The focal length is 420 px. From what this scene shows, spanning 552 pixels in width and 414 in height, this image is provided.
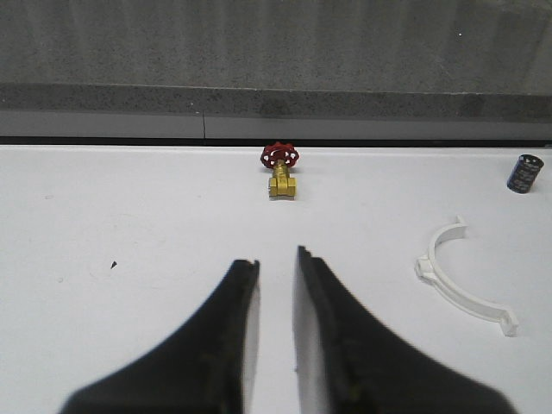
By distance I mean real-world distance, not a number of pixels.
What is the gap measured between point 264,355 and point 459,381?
1.112 ft

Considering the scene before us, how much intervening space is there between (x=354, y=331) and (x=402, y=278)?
40.0cm

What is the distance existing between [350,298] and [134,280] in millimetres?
383

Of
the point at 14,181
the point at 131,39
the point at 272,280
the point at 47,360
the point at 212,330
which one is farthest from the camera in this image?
the point at 131,39

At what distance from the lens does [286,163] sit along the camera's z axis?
58.3 cm

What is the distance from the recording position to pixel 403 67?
0.650 m

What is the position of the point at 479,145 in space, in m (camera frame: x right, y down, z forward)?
(0.318, -0.067, 0.669)

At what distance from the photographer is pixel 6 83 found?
550 millimetres

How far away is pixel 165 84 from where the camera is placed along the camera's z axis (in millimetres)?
569

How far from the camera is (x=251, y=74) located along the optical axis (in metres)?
0.606

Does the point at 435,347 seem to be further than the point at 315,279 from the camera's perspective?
Yes

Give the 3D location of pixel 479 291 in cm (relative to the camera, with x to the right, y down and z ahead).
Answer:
(21.0, 10.7, 44.2)

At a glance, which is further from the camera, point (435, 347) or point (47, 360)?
point (435, 347)

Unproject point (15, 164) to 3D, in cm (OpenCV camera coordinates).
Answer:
(-35.3, -3.2, 57.5)

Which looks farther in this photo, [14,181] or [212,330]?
[14,181]

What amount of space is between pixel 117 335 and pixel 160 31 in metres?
0.520

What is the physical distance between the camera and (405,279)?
45.3 centimetres

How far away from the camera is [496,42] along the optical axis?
756 millimetres

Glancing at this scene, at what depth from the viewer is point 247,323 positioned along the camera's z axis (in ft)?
0.295

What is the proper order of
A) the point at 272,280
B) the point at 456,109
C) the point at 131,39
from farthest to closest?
the point at 131,39, the point at 456,109, the point at 272,280

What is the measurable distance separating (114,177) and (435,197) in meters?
0.428

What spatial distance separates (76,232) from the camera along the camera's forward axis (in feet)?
1.584

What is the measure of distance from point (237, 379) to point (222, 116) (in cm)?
56.3
